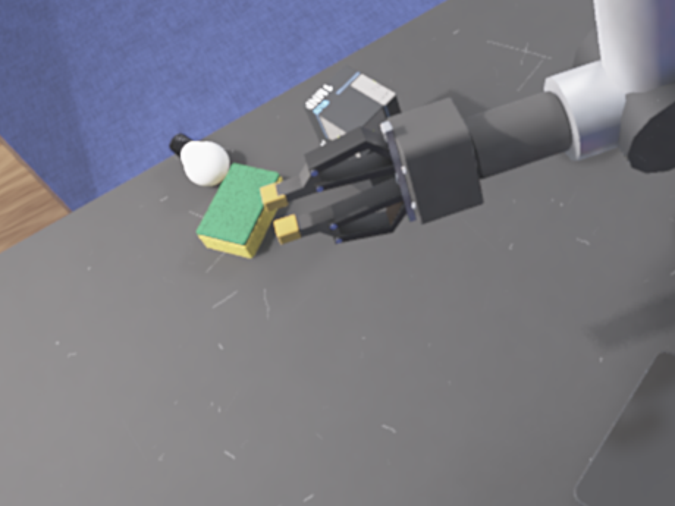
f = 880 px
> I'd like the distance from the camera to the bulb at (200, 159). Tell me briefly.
Roughly 38.3 in.
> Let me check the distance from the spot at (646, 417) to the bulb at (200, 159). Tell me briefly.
Estimated: 20.9 in.
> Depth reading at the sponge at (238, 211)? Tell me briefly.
Depth: 37.1 in.
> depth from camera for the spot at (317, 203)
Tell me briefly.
The camera is 37.8 in from the spot at (317, 203).
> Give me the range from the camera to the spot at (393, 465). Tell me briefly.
I'd estimate 31.3 in.
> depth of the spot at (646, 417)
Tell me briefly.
Close to 29.5 in.
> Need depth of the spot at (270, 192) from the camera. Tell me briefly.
That's 24.5 in.
